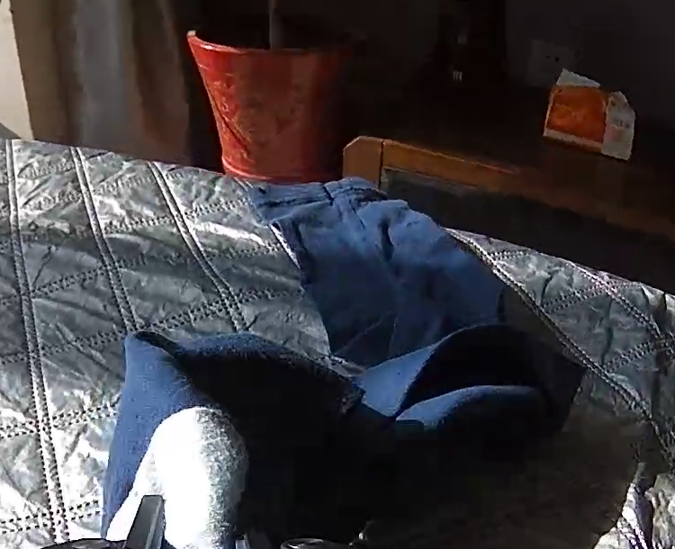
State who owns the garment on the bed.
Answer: Can't tell from the photo.
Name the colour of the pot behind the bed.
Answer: The pot is red.
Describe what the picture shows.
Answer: A blue garment lies crumpled on a shiny silver-grey quilted bedspread in patchy sunlight, with a red pot and a wooden piece of furniture holding an orange and white item behind it.
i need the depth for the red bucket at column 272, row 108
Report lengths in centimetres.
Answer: 86.2 cm.
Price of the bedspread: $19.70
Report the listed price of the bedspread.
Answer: The bedspread's listed price is $19.70.
